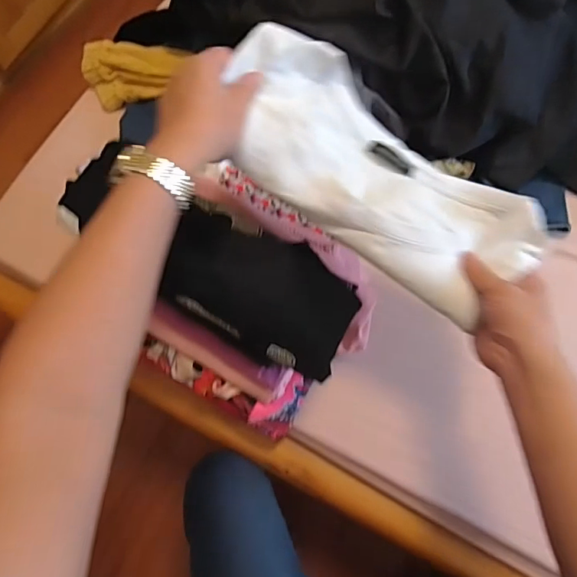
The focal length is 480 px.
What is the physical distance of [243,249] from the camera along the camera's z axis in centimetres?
59.6

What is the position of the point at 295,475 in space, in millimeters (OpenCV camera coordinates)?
(10, 262, 670)

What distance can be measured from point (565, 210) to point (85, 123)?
81.3 centimetres

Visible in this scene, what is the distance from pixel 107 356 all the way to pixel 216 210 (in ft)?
0.984

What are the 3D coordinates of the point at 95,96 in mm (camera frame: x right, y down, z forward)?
(-341, -339, 843)

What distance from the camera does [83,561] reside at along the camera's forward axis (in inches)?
11.50

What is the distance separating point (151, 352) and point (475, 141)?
0.565 m

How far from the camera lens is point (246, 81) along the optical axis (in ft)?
1.535

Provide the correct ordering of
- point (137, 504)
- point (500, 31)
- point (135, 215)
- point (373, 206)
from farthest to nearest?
point (137, 504) > point (500, 31) > point (373, 206) > point (135, 215)

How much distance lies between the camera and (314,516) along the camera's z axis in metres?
1.064

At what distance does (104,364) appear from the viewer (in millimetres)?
336

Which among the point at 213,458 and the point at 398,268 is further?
the point at 213,458

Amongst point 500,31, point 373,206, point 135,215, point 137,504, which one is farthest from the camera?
point 137,504

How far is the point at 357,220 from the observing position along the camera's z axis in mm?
476

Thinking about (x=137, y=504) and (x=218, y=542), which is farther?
(x=137, y=504)

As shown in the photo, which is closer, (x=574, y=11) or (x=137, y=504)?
(x=574, y=11)

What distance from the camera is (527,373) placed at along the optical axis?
42.4 cm

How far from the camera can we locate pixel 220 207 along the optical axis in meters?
0.599

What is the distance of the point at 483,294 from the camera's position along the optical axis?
1.554 ft

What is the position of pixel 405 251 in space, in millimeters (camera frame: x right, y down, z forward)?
(119, -37, 483)

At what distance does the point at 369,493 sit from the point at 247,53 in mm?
565

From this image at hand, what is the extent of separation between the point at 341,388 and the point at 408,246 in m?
0.281

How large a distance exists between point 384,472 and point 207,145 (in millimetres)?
491
